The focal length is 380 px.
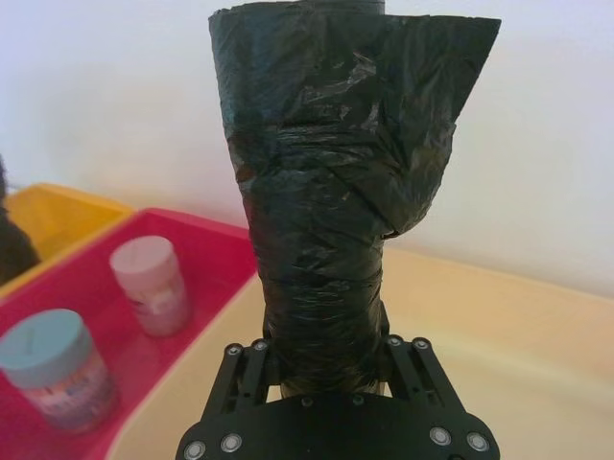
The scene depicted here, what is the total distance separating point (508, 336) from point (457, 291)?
55 millimetres

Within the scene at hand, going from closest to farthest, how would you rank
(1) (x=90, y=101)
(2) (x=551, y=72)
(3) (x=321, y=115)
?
(3) (x=321, y=115)
(2) (x=551, y=72)
(1) (x=90, y=101)

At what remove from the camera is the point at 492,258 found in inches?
13.40

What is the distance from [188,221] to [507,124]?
1.004 feet

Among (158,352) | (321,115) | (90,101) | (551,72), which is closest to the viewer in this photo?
(321,115)

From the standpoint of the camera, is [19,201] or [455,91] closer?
[455,91]

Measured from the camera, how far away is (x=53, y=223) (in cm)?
48.5

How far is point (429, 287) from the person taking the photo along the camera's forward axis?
314mm

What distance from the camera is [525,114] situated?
26.5cm

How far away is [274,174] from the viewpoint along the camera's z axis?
0.095 m

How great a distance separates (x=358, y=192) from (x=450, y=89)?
0.108 ft

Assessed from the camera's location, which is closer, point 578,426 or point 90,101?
point 578,426

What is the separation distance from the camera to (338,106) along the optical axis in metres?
0.084

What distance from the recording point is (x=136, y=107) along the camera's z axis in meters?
0.426

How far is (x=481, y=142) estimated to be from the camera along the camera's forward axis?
0.288 meters

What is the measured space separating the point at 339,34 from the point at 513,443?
0.977 feet

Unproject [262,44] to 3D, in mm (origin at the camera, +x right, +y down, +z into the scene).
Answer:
(-10, -40, 82)

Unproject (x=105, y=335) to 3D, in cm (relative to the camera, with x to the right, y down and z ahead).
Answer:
(-19.4, 10.1, 35.5)

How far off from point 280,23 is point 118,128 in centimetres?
44.9

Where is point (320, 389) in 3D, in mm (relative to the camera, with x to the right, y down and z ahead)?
(4, 57, 135)

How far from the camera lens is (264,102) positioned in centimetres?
8.6

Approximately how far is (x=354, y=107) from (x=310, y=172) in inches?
0.71

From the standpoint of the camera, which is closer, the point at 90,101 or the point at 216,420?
the point at 216,420
